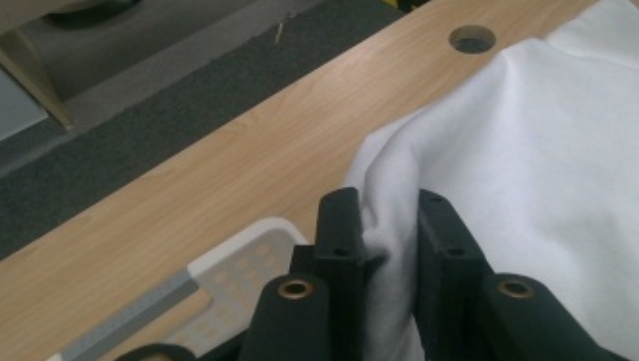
camera depth of the spot at pixel (437,141):
11 cm
camera depth of the spot at pixel (72,165):
131 cm
camera range to the fabric @ (547,178):
11 cm
front-most of the spot at pixel (516,242), the spot at pixel (101,176):
the spot at pixel (516,242)
lens-to-spot at pixel (390,14) distance:
149 cm
depth reading for the spot at pixel (531,190):
11 cm
sensor-to-spot at pixel (33,138) distance:
136 cm
